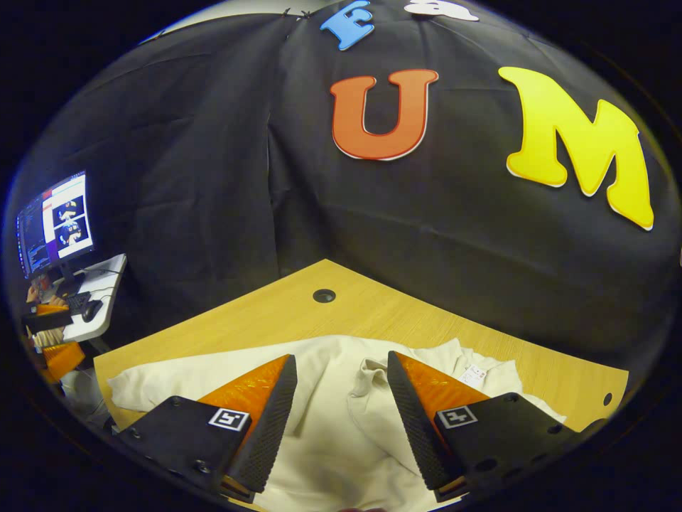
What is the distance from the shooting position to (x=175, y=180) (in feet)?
2.031

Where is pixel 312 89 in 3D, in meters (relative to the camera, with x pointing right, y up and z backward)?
(-0.093, 0.609, -0.542)

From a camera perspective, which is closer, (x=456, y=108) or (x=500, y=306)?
(x=456, y=108)

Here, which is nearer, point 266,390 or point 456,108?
point 266,390

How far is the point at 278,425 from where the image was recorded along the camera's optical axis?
0.078 m

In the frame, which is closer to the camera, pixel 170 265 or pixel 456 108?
pixel 456 108

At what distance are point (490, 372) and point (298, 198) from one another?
767 millimetres

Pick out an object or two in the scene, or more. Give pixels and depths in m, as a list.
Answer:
- small white tag (473,375): 0.296 m

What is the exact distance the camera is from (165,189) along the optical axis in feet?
2.042

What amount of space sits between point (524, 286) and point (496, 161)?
29.4 cm

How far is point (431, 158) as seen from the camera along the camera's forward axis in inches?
16.24

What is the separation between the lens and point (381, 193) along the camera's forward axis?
0.532 meters

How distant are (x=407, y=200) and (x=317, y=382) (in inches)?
17.73

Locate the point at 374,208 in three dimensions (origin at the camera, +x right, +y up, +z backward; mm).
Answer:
(85, 137, -560)

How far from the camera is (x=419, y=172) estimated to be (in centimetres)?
44.4

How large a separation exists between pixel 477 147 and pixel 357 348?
0.491m

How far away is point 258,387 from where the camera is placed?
96 mm

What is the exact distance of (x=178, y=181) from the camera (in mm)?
625
